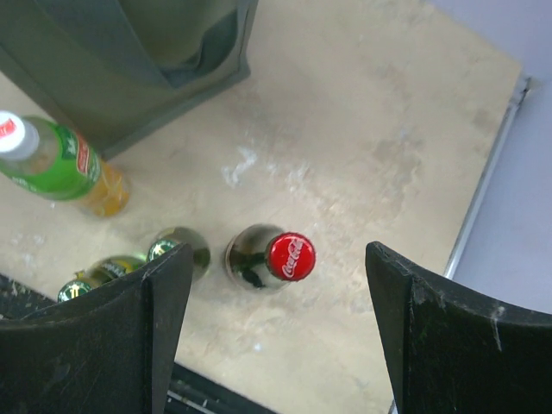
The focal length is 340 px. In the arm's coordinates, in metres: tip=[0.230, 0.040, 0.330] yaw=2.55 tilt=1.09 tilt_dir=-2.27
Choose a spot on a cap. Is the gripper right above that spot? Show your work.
Cap: pixel (291, 254)
Spot straight below the gripper: (265, 253)
Error right in the picture: about 0.014 m
Error up in the picture: about -0.001 m
Picture right, in the arm's axes = (cos(yaw), sin(yaw)) = (cos(2.55), sin(2.55)) = (-0.830, 0.558)
Picture up, in the arm's axes = (-sin(yaw), cos(yaw)) = (-0.558, -0.830)
Move = error right * picture right + error up * picture up = 0.014 * (-0.830, 0.558) + (-0.001) * (-0.558, -0.830) = (-0.011, 0.009) m
Target = tip + move = (0.230, 0.040) + (-0.011, 0.009) = (0.219, 0.049) m
Length of the move = sqrt((-0.011)^2 + 0.009^2) = 0.014 m
Lined up (within 0.02 m)? 0.014 < 0.02, so yes
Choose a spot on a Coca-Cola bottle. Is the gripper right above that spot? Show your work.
Coca-Cola bottle: pixel (267, 258)
Spot straight below the gripper: (265, 253)
Error right in the picture: about 0.002 m
Error up in the picture: about -0.002 m
Picture right, in the arm's axes = (cos(yaw), sin(yaw)) = (cos(2.55), sin(2.55)) = (-0.830, 0.558)
Picture up, in the arm's axes = (-sin(yaw), cos(yaw)) = (-0.558, -0.830)
Move = error right * picture right + error up * picture up = 0.002 * (-0.830, 0.558) + (-0.002) * (-0.558, -0.830) = (-0.001, 0.003) m
Target = tip + move = (0.230, 0.040) + (-0.001, 0.003) = (0.229, 0.043) m
Length of the move = sqrt((-0.001)^2 + 0.003^2) = 0.003 m
Lined up (within 0.02 m)? 0.003 < 0.02, so yes
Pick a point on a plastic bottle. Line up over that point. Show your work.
Plastic bottle: pixel (47, 159)
Spot straight below the gripper: (265, 253)
Error right in the picture: about -0.153 m
Error up in the picture: about 0.073 m
Picture right, in the arm's axes = (cos(yaw), sin(yaw)) = (cos(2.55), sin(2.55)) = (-0.830, 0.558)
Picture up, in the arm's axes = (-sin(yaw), cos(yaw)) = (-0.558, -0.830)
Move = error right * picture right + error up * picture up = -0.153 * (-0.830, 0.558) + 0.073 * (-0.558, -0.830) = (0.086, -0.146) m
Target = tip + move = (0.230, 0.040) + (0.086, -0.146) = (0.316, -0.106) m
Length of the move = sqrt(0.086^2 + (-0.146)^2) = 0.169 m
Lined up before moving (within 0.02 m)? 0.169 >= 0.02, so no
